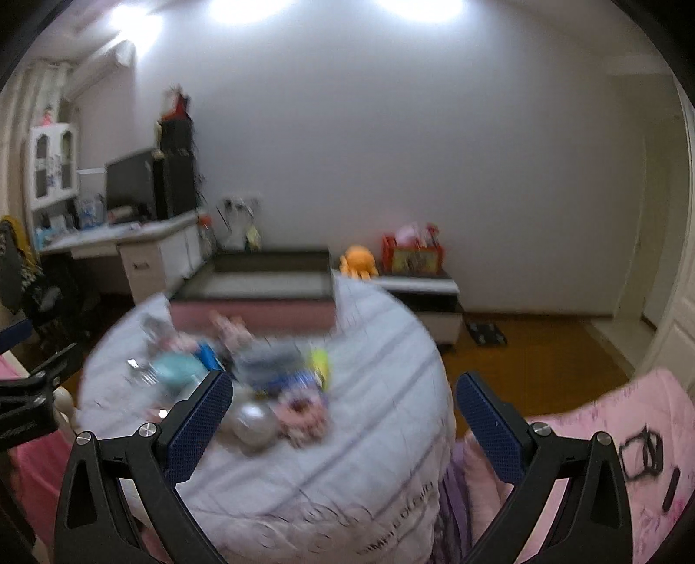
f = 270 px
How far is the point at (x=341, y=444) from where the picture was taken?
23.2 centimetres

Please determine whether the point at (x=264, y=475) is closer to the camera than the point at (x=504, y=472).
nope

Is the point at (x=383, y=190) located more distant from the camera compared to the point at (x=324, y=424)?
yep

